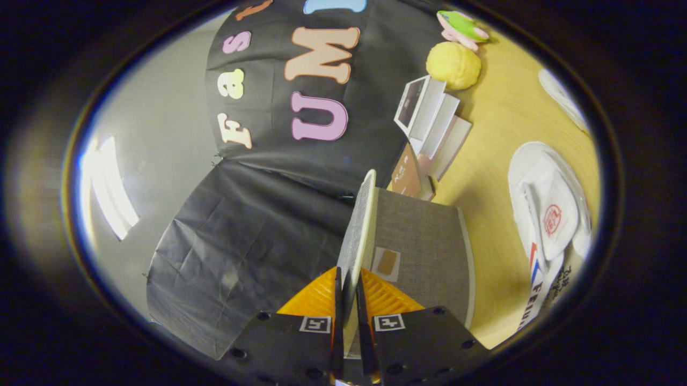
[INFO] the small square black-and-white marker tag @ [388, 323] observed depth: 5.6cm
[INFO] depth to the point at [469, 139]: 27.5cm
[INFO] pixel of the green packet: can't see any green packet
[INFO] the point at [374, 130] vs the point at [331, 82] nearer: the point at [331, 82]
